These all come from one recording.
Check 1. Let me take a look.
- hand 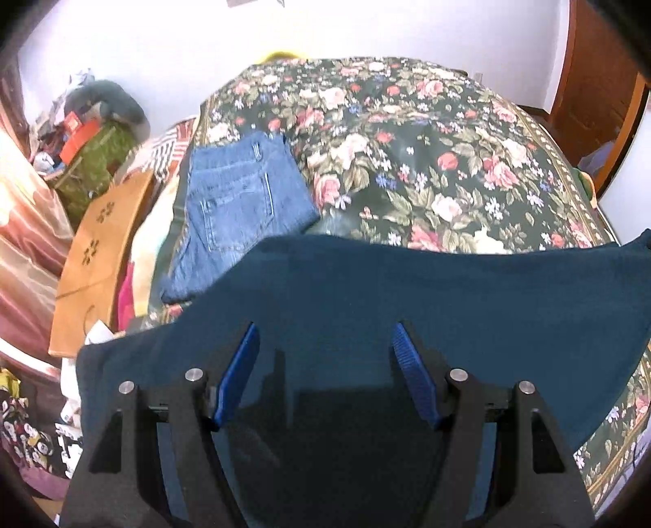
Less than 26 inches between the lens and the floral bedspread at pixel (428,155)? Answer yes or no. yes
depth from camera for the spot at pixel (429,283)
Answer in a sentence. The spot at pixel (429,283) sits about 7.2 inches away.
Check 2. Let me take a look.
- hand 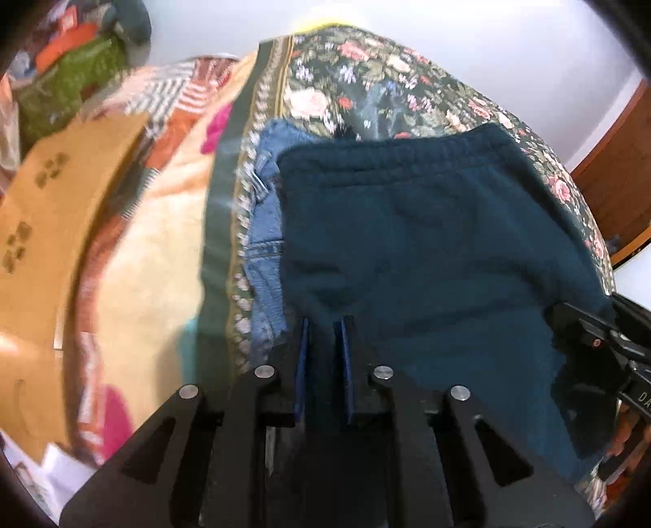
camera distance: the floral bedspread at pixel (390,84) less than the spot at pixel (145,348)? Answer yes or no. no
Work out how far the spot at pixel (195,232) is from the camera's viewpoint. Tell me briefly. Estimated at 7.2 inches.
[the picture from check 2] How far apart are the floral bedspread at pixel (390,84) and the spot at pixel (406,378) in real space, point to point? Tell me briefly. ~13.6 inches
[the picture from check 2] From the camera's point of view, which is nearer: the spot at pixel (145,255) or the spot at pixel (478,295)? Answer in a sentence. That's the spot at pixel (478,295).
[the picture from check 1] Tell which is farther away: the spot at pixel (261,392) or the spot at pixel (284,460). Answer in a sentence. The spot at pixel (261,392) is deeper.
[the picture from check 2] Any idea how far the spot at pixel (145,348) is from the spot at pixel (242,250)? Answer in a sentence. I get 3.9 inches.
